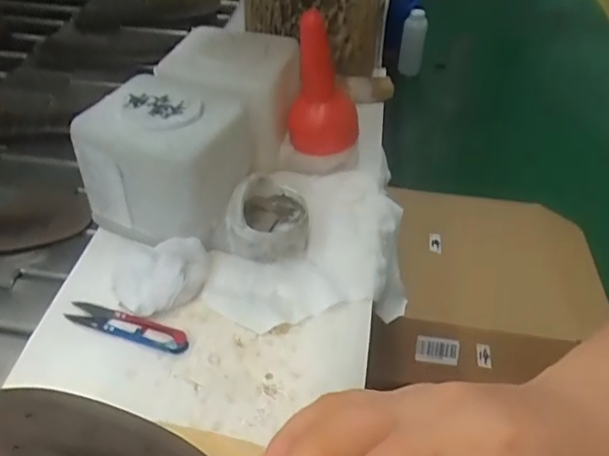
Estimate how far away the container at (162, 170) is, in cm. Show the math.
Opposite edges: (74, 151), (253, 151)
True size ≈ 15.8 cm
Size in pixels = 253 − 74 = 179 px
Focal length ≈ 560 px
Depth = focal length × true size ÷ size in pixels = 560 × 15.8 ÷ 179 = 49.4 cm
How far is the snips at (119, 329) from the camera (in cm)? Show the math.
Opposite edges: (64, 314), (184, 350)
True size ≈ 9.7 cm
Size in pixels = √((184 − 64)² + (350 − 314)²) = 125 px
Depth = focal length × true size ÷ size in pixels = 560 × 9.7 ÷ 125 = 43.5 cm
